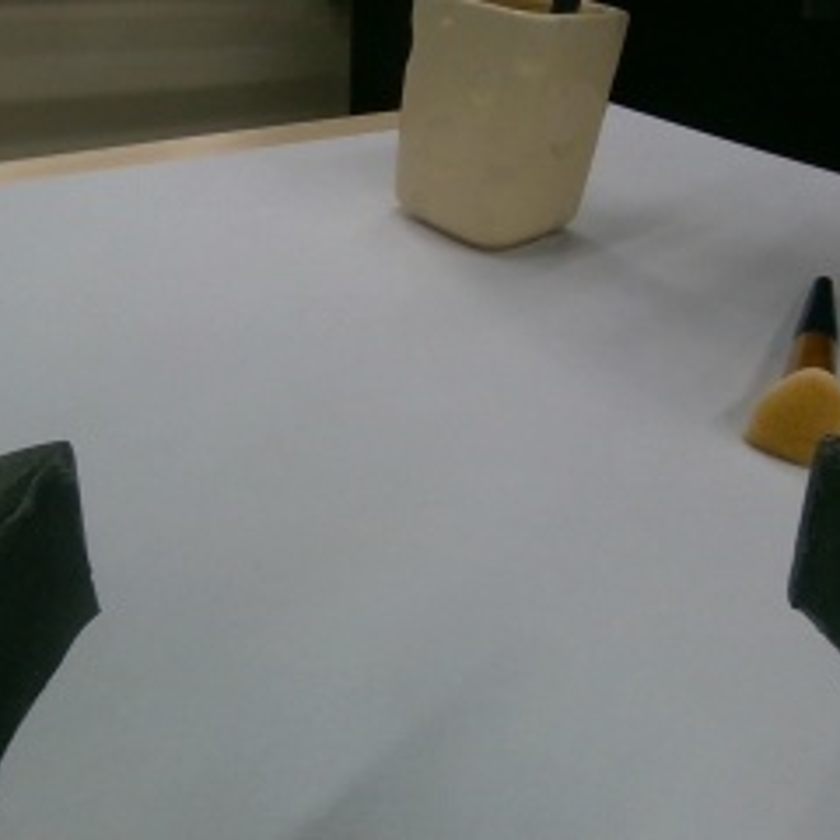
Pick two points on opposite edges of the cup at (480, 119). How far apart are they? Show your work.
Physical span ~ 9.8 cm
Endpoints: (400, 111), (598, 131)
Span in the image = sqrt((598 - 400)**2 + (131 - 111)**2) = 199 px
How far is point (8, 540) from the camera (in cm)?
7.6
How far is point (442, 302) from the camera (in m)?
0.334
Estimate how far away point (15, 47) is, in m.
1.348
